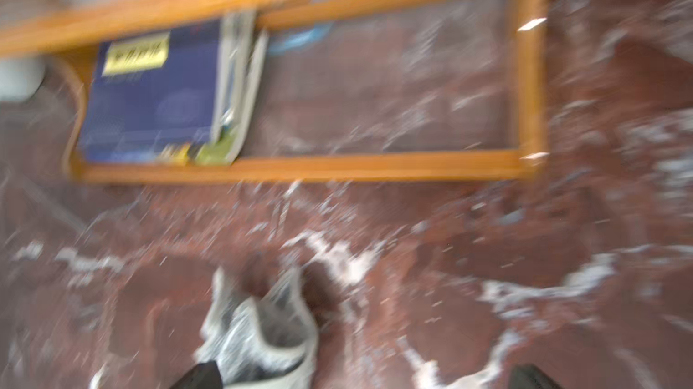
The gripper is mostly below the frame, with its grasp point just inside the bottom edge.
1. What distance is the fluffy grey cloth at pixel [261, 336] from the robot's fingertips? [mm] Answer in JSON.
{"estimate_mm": 141}
